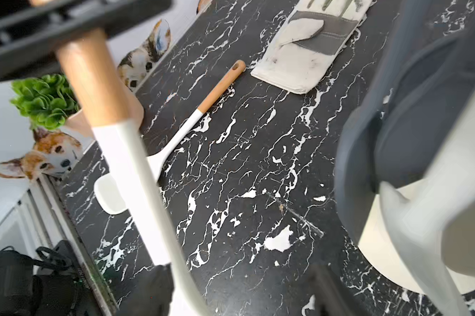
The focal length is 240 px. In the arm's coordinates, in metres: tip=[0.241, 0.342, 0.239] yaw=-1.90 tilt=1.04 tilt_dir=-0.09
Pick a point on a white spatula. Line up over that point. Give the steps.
White spatula: pixel (101, 185)
Going straight down, the gripper lands at: (315, 286)
Error right in the picture: about -0.332 m
Error up in the picture: about 0.139 m
Picture right, in the arm's axes = (cos(yaw), sin(yaw)) = (cos(-1.90), sin(-1.90)) = (-0.323, -0.946)
Picture up, in the arm's axes = (-sin(yaw), cos(yaw)) = (0.946, -0.323)
Move = error right * picture right + error up * picture up = -0.332 * (-0.323, -0.946) + 0.139 * (0.946, -0.323) = (0.239, 0.269) m
New position = tip + move = (0.241, 0.342) + (0.239, 0.269) = (0.480, 0.611) m
Distance to move = sqrt(0.239^2 + 0.269^2) = 0.360 m
Lined up before the move (within 0.02 m)? 0.360 >= 0.02, so no
